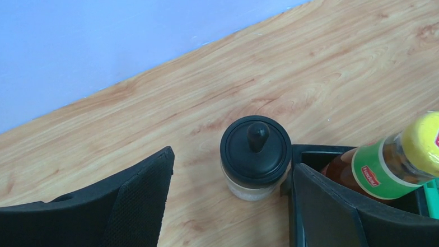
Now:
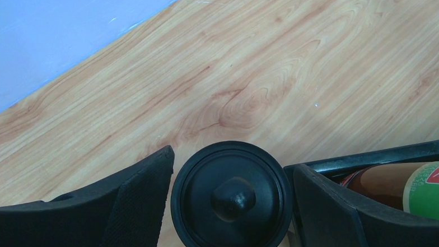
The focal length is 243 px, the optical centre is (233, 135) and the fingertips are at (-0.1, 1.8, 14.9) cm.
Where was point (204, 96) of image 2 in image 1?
[246, 99]
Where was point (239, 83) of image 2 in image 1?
[274, 94]
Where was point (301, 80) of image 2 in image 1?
[320, 100]
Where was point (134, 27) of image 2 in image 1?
[206, 44]
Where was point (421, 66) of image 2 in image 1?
[420, 106]
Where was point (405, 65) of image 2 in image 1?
[407, 103]
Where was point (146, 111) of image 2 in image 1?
[204, 102]
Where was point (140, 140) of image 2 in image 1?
[196, 120]
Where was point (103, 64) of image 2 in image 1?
[180, 65]
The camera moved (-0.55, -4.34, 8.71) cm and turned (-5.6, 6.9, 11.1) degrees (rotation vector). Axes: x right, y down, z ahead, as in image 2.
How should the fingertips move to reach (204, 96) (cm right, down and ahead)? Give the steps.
Match in image 1: (246, 99)
Lens distortion: small
Without the rotation = (246, 99) rotated by (5.6, -6.9, -11.1) degrees = (207, 75)
Disparity in y = 75 - 96 = -21 px
Pixels from centre = 75 - 135 = -60 px
Depth = (focal length * move down - pixels from centre * move ahead) / disparity = (243 * (-4.34) - (-60) * 8.71) / (-21) = (-1054.62 - (-522.6)) / (-21) = -532.02 / (-21) = 25.3 cm
Right of the camera = (x - centre x) * depth / focal length = (204 - 233) * 25.3 / 243 = -3.0 cm
Down from the camera = (y - centre y) * depth / focal length = (96 - 135) * 25.3 / 243 = -4.1 cm
Offset = (right, down, depth) - fingertips = (-3.0, -4.1, 25.3) - (-0.1, 1.8, 14.9) = (-2.9, -5.9, 10.4) cm
Between the fingers? no
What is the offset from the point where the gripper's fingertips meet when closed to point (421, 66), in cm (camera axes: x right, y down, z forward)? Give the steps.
Match in image 1: (420, 106)
Lens distortion: small
Without the rotation = (420, 106) rotated by (5.6, -6.9, -11.1) degrees = (370, 54)
Disparity in x = 370 - 421 = -51 px
Pixels from centre = 370 - 233 = 137 px
Depth = (focal length * move right - pixels from centre * move ahead) / disparity = (243 * (-0.55) - 137 * 8.71) / (-51) = (-133.65 - 1193.27) / (-51) = -1326.92 / (-51) = 26.0 cm
Right of the camera: about 20.5 cm
Down from the camera: about -7.4 cm
Offset = (right, down, depth) - fingertips = (20.5, -7.4, 26.0) - (-0.1, 1.8, 14.9) = (20.6, -9.2, 11.1) cm
Between the fingers? no
